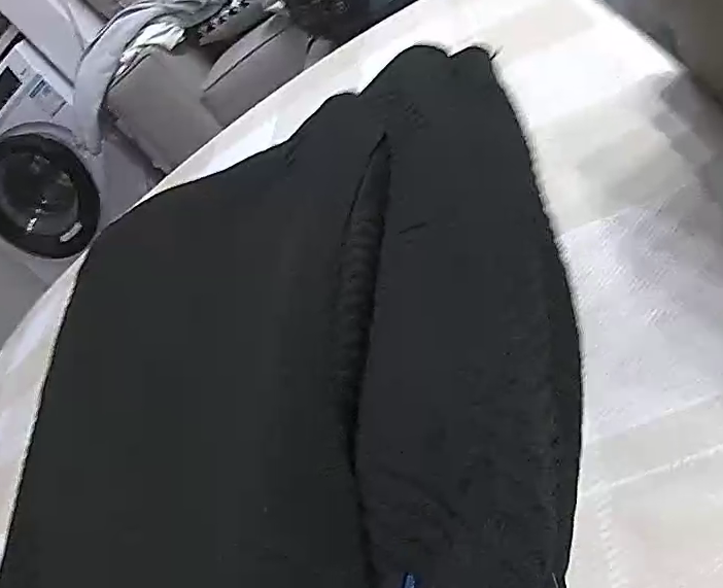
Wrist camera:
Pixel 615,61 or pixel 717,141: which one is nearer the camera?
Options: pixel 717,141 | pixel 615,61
pixel 717,141
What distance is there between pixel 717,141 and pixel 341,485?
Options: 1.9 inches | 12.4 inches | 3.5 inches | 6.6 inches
6.6 inches
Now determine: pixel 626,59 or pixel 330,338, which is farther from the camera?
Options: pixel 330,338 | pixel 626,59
pixel 626,59
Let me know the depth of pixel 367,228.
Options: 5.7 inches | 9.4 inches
9.4 inches
